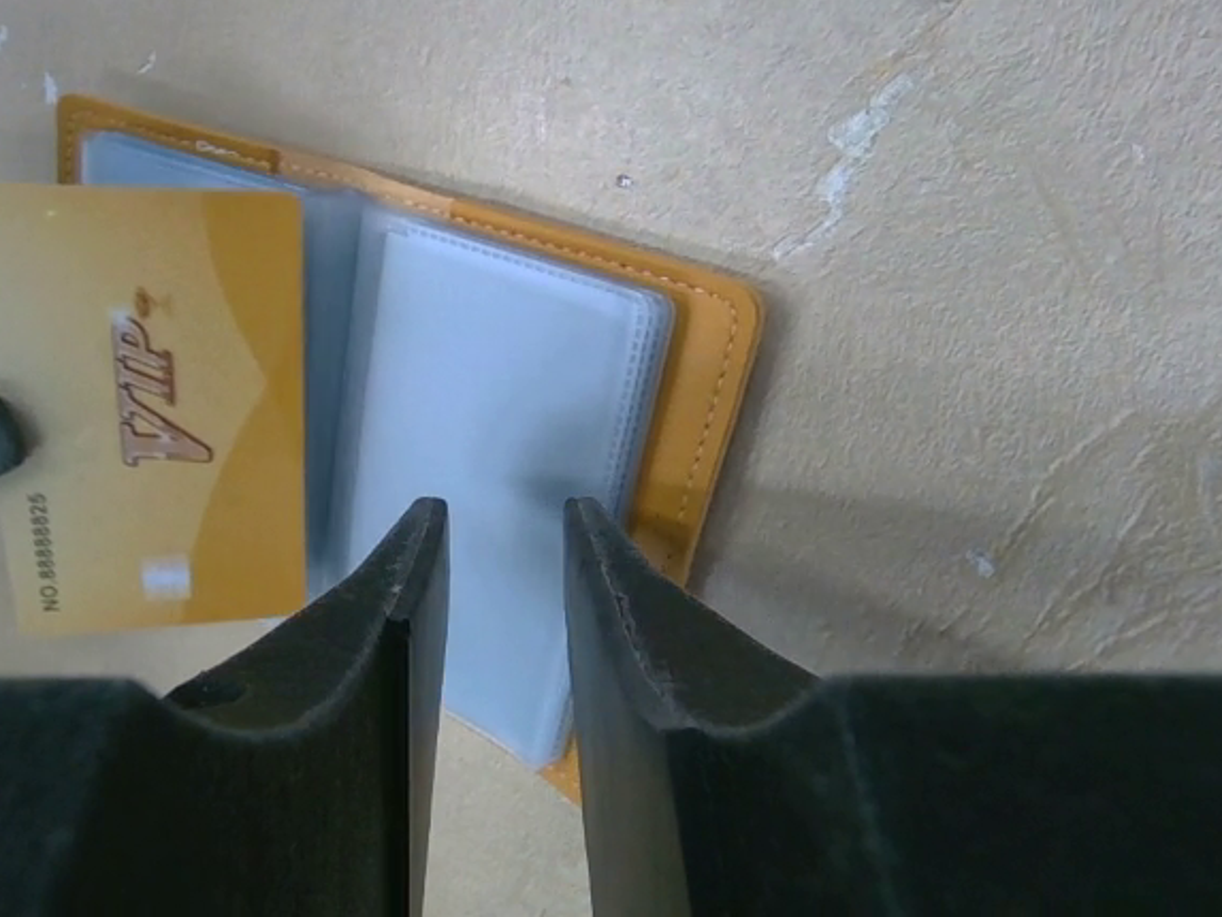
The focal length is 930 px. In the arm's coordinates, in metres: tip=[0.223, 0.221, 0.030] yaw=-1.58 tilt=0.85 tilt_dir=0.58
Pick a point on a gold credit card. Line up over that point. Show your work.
Gold credit card: at (135, 282)
Spot straight below the gripper: (542, 496)
Gap right in the picture ≈ -0.059 m
Gap up in the picture ≈ 0.036 m
Picture right, in the arm's axes = (cos(yaw), sin(yaw)) = (cos(-1.58), sin(-1.58)) = (-0.009, -1.000)
Picture up, in the arm's axes = (-sin(yaw), cos(yaw)) = (1.000, -0.009)
Move = gap right × picture right + gap up × picture up = -0.059 × (-0.009, -1.000) + 0.036 × (1.000, -0.009) = (0.037, 0.059) m
New position = tip + move = (0.223, 0.221) + (0.037, 0.059) = (0.260, 0.280) m
Distance to move = √(0.037² + 0.059²) = 0.070 m
Lined up already (within 0.02 m)? 0.070 ≥ 0.02, so no
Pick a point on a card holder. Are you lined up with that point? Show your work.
Card holder: at (506, 325)
Spot straight below the gripper: (542, 496)
Gap right in the picture ≈ -0.005 m
Gap up in the picture ≈ 0.030 m
Picture right, in the arm's axes = (cos(yaw), sin(yaw)) = (cos(-1.58), sin(-1.58)) = (-0.009, -1.000)
Picture up, in the arm's axes = (-sin(yaw), cos(yaw)) = (1.000, -0.009)
Move = gap right × picture right + gap up × picture up = -0.005 × (-0.009, -1.000) + 0.030 × (1.000, -0.009) = (0.030, 0.005) m
New position = tip + move = (0.223, 0.221) + (0.030, 0.005) = (0.253, 0.226) m
Distance to move = √(0.030² + 0.005²) = 0.030 m
Lined up (within 0.02 m)? 0.030 ≥ 0.02, so no
